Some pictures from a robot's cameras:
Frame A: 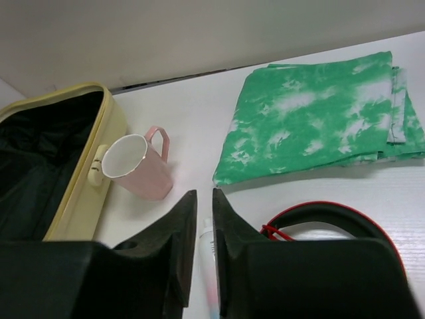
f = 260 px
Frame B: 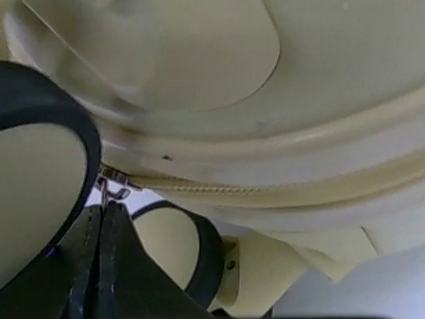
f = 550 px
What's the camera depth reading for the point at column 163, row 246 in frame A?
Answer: Approximately 71 millimeters.
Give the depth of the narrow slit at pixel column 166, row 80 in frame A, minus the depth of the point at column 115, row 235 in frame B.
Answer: 573 millimeters.
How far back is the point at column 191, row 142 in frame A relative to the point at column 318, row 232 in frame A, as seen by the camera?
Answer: Approximately 170 millimeters.
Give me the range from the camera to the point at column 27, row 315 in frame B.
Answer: Approximately 76 millimeters.
